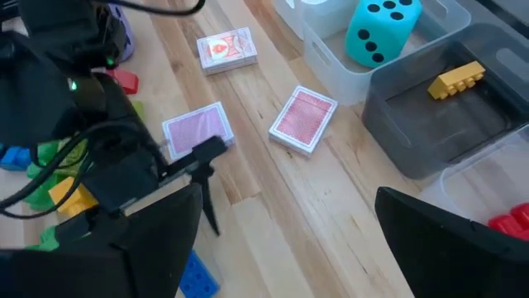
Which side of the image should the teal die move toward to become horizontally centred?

left

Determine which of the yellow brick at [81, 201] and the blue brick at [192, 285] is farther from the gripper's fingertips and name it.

the yellow brick

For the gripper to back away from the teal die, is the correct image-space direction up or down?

down

